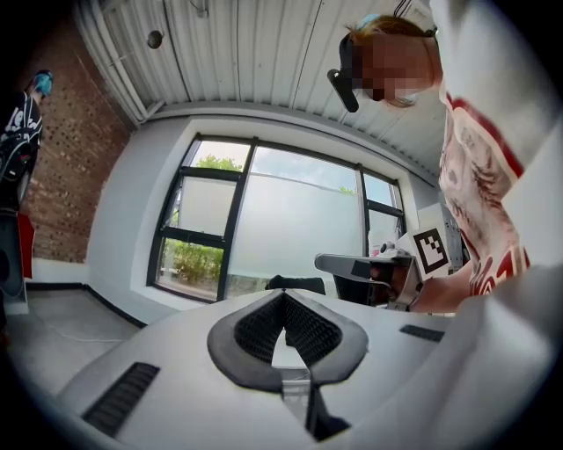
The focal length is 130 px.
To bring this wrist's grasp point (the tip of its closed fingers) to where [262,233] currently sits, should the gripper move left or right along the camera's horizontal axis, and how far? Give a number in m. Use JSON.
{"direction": "left", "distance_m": 0.241}

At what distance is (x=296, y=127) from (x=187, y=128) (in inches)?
59.43

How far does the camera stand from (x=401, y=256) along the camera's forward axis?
0.148 m

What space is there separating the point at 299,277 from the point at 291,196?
3.259 feet

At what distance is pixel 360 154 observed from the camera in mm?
1731

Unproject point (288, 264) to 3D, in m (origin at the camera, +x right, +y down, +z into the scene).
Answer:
(0.069, 0.457, 1.463)

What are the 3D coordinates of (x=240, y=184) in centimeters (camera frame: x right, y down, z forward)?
(-50.6, -47.8, 150.9)

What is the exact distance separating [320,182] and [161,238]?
221.5cm

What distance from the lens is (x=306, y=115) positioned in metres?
1.496

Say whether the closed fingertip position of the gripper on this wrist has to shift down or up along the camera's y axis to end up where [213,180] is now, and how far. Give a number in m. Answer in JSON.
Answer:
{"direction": "up", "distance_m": 0.631}

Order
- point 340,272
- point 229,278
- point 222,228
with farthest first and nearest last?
point 222,228
point 229,278
point 340,272

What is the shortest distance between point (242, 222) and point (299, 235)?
689 mm

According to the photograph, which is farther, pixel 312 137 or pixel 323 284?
pixel 312 137

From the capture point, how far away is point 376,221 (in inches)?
69.95

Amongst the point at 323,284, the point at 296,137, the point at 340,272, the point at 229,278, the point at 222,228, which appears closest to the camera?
the point at 340,272

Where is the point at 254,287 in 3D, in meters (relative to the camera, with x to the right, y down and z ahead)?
(-0.308, 0.702, 1.349)

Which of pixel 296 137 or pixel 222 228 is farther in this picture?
pixel 296 137

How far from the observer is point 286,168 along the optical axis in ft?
5.818

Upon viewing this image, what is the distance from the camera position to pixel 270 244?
148.5 cm

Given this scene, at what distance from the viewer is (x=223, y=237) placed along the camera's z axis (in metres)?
1.337

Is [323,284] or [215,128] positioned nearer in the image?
[323,284]

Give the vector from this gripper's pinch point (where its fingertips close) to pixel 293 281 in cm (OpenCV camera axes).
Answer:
(7.1, 38.3, 83.8)

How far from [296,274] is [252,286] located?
0.516 meters

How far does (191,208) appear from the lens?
1.486 meters

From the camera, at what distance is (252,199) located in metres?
1.583

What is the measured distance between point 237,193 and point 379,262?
152.7cm

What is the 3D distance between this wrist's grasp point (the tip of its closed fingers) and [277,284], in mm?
916
